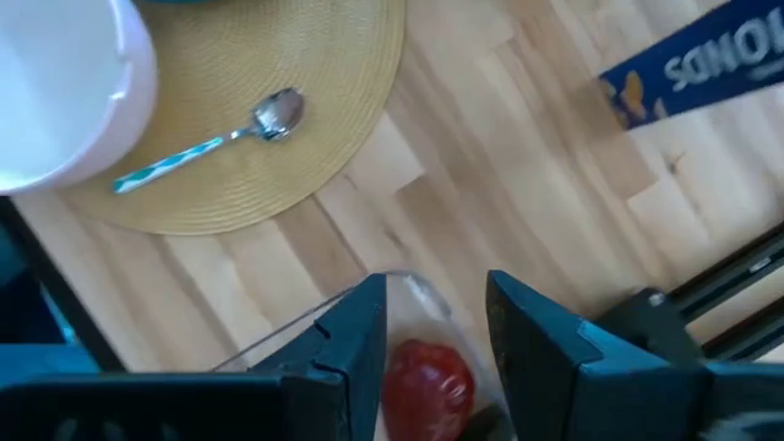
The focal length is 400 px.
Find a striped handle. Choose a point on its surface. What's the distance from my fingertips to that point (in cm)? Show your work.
Where the fingertips would meet: pixel (439, 290), depth ≈ 10.9 cm
Striped handle: pixel (131, 181), depth ≈ 33.4 cm
Ahead = object depth − fingertip depth = 33.4 − 10.9 = 22.5 cm
Right of the fingertips ≈ -23.8 cm
Down from the fingertips ≈ -5.3 cm
Straight-line distance = √(ahead² + right² + down²) = √(22.5² + (-23.8)² + (-5.3)²) = 33.2 cm
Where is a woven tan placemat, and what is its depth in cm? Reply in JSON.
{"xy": [240, 48], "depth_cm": 33.5}
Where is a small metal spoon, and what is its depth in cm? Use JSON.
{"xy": [278, 110], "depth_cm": 32.3}
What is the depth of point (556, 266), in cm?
34.1
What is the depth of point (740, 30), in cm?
19.7
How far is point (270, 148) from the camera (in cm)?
33.5
